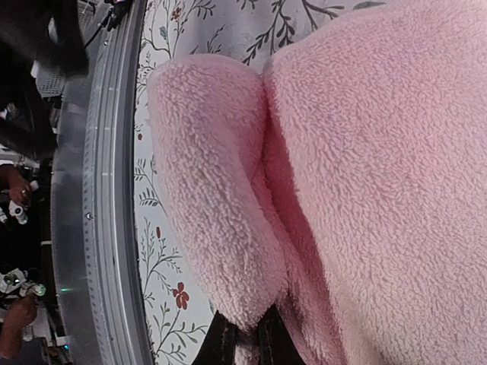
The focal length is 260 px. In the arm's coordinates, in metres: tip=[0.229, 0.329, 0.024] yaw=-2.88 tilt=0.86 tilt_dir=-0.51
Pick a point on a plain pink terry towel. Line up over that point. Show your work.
Plain pink terry towel: pixel (323, 179)
Where the gripper would land: (279, 298)
Offset right in the picture ≈ 0.032 m
Offset up in the picture ≈ 0.049 m
Picture right, in the arm's axes = (cos(yaw), sin(yaw)) = (cos(-2.88), sin(-2.88)) = (-0.966, -0.259)
Picture up, in the arm's axes = (-sin(yaw), cos(yaw)) = (0.259, -0.966)
Move = offset right × picture right + offset up × picture up = 0.032 × (-0.966, -0.259) + 0.049 × (0.259, -0.966) = (-0.018, -0.056) m
Target = tip + move = (0.229, 0.329) + (-0.018, -0.056) = (0.211, 0.273) m
Length of the move = √((-0.018)² + (-0.056)²) = 0.059 m
Lined up before moving (within 0.02 m)? 0.059 ≥ 0.02, so no
